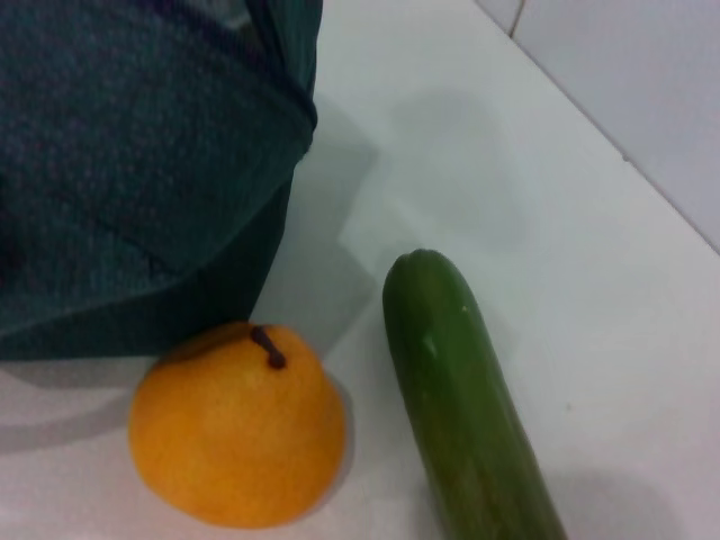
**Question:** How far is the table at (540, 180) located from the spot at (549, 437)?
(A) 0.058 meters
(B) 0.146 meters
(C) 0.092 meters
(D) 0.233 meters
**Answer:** B

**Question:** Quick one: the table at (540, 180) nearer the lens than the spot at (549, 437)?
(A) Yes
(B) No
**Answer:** B

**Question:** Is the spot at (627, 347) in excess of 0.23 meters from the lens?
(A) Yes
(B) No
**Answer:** A

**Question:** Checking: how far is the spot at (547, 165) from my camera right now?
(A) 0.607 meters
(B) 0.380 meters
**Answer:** B

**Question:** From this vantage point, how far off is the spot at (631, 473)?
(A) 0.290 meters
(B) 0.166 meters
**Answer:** A

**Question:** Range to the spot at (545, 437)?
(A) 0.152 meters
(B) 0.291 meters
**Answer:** B

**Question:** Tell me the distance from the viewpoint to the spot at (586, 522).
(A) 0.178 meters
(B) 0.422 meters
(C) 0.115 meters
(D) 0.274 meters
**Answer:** D

